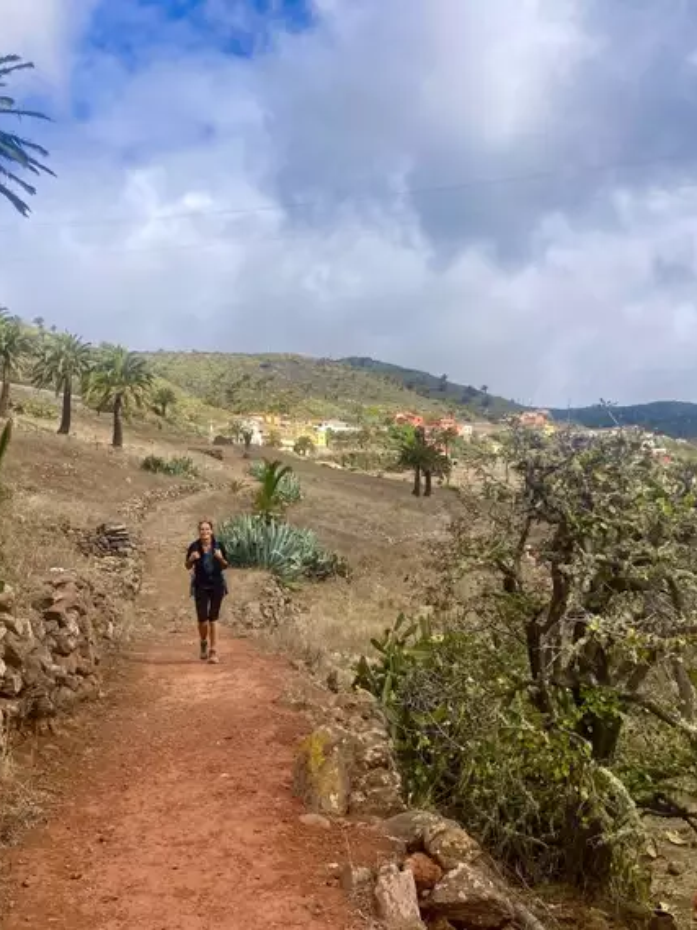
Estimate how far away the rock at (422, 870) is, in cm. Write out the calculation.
Edge pixels: (413, 853), (432, 889)
Physical size ≈ 23.0 cm
Apparent size = √((432 − 413)² + (889 − 853)²) = 41 px
Focal length ≈ 850 px
Depth = focal length × physical size ÷ apparent size = 850 × 23.0 ÷ 41 = 476.8 cm
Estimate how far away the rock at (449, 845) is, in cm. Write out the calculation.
Edge pixels: (436, 827), (473, 863)
Physical size ≈ 30.7 cm
Apparent size = √((473 − 436)² + (863 − 827)²) = 52 px
Depth = focal length × physical size ÷ apparent size = 850 × 30.7 ÷ 52 = 501.8 cm
